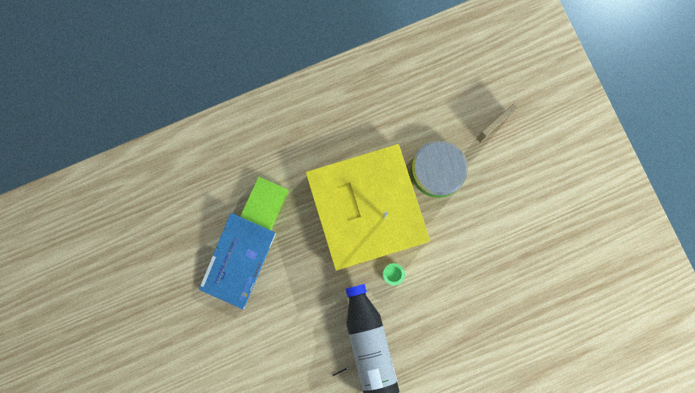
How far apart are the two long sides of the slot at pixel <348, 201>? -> about 0.021 meters
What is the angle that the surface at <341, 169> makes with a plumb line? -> about 90 deg
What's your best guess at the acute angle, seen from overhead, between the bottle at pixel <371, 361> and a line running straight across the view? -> about 76 deg
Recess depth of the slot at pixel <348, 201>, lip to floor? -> about 0.003 meters
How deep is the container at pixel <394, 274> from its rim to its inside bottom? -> about 0.010 meters
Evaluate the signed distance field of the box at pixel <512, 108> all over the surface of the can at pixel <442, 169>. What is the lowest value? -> about 0.039 meters
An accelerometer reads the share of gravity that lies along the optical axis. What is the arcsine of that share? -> about 82 deg
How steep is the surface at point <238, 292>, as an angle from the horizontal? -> about 13 deg
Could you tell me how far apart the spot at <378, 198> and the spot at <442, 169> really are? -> about 0.108 meters
